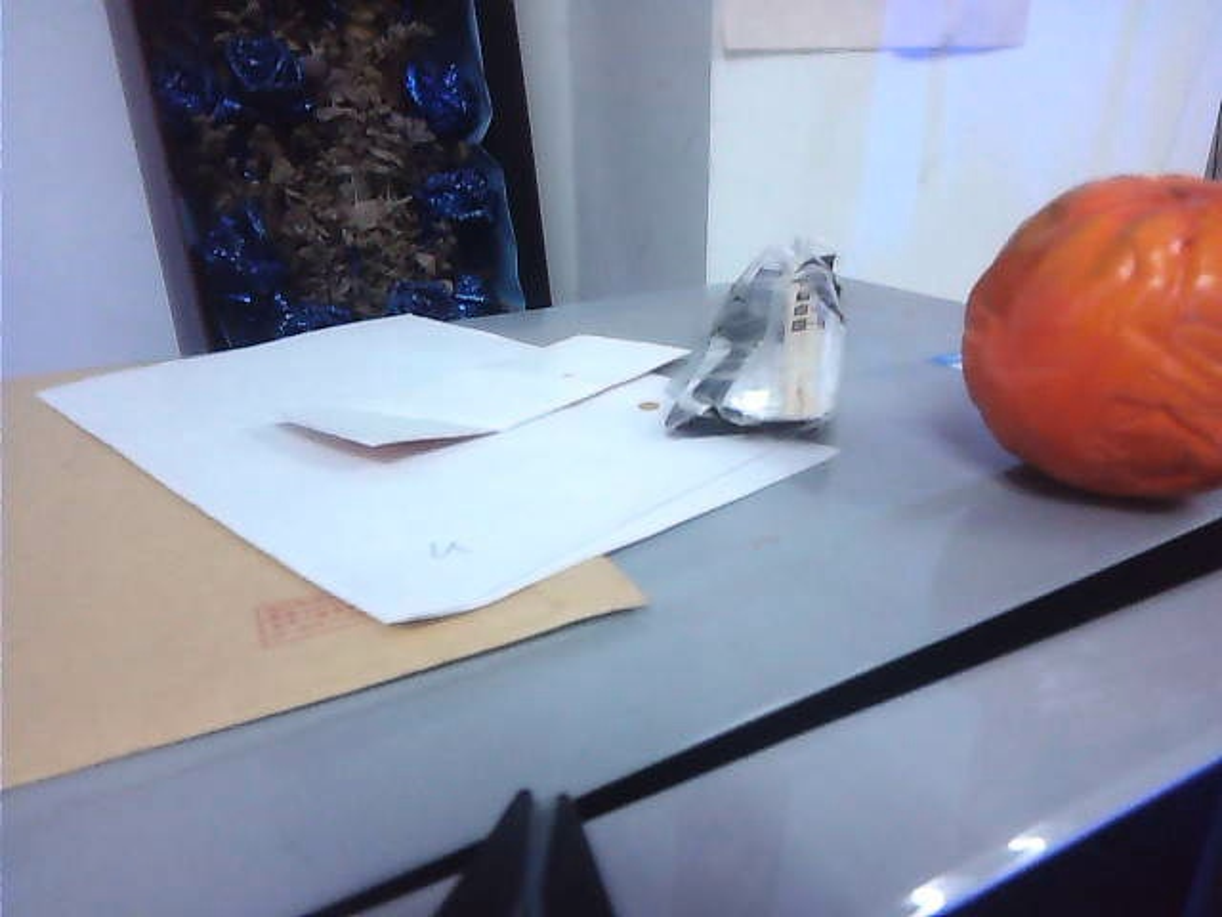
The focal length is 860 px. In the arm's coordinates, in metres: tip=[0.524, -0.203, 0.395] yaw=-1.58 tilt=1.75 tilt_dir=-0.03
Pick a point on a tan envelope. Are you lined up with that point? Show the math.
Tan envelope: at (134, 612)
Where the gripper would land, going straight down: below the picture
Error right in the picture ~ -0.084 m
Error up in the picture ~ 0.066 m
Picture right, in the arm's axes = (cos(yaw), sin(yaw)) = (cos(-1.58), sin(-1.58)) = (-0.009, -1.000)
Picture up, in the arm's axes = (-sin(yaw), cos(yaw)) = (1.000, -0.009)
Move = error right * picture right + error up * picture up = -0.084 * (-0.009, -1.000) + 0.066 * (1.000, -0.009) = (0.067, 0.083) m
Target = tip + move = (0.524, -0.203) + (0.067, 0.083) = (0.591, -0.120) m
Length of the move = sqrt(0.067**2 + 0.083**2) = 0.107 m
Lined up (within 0.02 m)? 0.107 >= 0.02, so no
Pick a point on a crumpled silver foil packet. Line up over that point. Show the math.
Crumpled silver foil packet: at (764, 344)
Where the gripper would land, going straight down: below the picture
Error right in the picture ~ 0.057 m
Error up in the picture ~ 0.225 m
Picture right, in the arm's axes = (cos(yaw), sin(yaw)) = (cos(-1.58), sin(-1.58)) = (-0.009, -1.000)
Picture up, in the arm's axes = (-sin(yaw), cos(yaw)) = (1.000, -0.009)
Move = error right * picture right + error up * picture up = 0.057 * (-0.009, -1.000) + 0.225 * (1.000, -0.009) = (0.224, -0.059) m
Target = tip + move = (0.524, -0.203) + (0.224, -0.059) = (0.748, -0.262) m
Length of the move = sqrt(0.224**2 + (-0.059)**2) = 0.232 m
Lined up before moving (within 0.02 m)? 0.232 >= 0.02, so no
